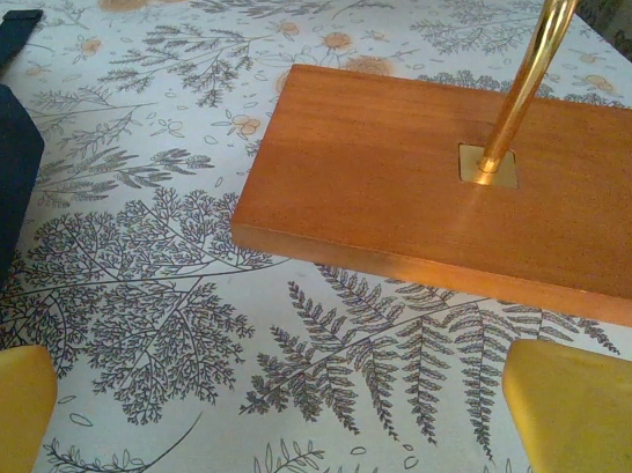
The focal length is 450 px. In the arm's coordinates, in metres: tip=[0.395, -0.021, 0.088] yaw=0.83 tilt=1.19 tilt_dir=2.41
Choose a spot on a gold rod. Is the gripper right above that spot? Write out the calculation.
Gold rod: at (530, 57)
Spot straight below the gripper: (282, 456)
Offset right in the image ≈ 0.096 m
Offset up in the image ≈ 0.113 m
Image right, in the arm's axes = (cos(yaw), sin(yaw)) = (cos(0.83), sin(0.83)) = (0.675, 0.738)
Image up, in the arm's axes = (-sin(yaw), cos(yaw)) = (-0.738, 0.675)
Move = offset right × image right + offset up × image up = 0.096 × (0.675, 0.738) + 0.113 × (-0.738, 0.675) = (-0.019, 0.147) m
Goal = tip + move = (0.395, -0.021) + (-0.019, 0.147) = (0.376, 0.126) m
Length of the move = √((-0.019)² + 0.147²) = 0.148 m
Lined up (within 0.02 m)? 0.148 ≥ 0.02, so no
